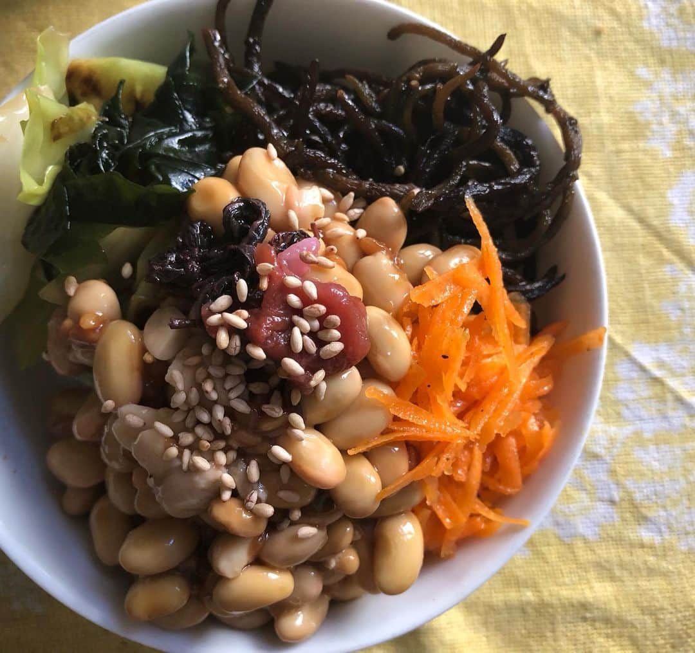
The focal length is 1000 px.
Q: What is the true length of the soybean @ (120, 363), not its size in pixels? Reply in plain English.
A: It comes to about 0.5 inches.
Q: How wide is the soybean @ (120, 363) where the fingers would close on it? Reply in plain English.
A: Somewhere near 0.3 inches.
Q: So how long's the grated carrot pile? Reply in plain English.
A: It comes to about 2.4 inches.
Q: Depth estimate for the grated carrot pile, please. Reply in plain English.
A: It's roughly 6.8 inches from the lens.
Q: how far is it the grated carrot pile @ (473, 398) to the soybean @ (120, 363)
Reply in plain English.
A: Around 2.4 inches, point to point.
